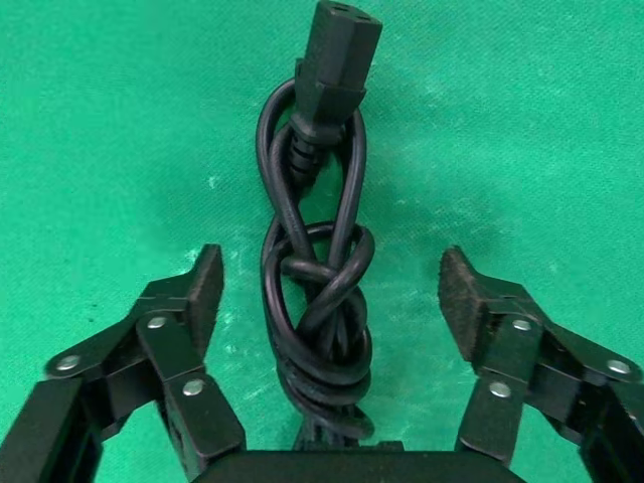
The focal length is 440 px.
<question>The spot at (x=111, y=336) is how far from the camera?</question>
<answer>Approximately 4.3 inches.</answer>
<question>The spot at (x=484, y=193) is how far from the camera?</question>
<answer>Approximately 6.9 inches.</answer>
<question>The spot at (x=92, y=215) is how far from the camera?</question>
<answer>Approximately 6.9 inches.</answer>
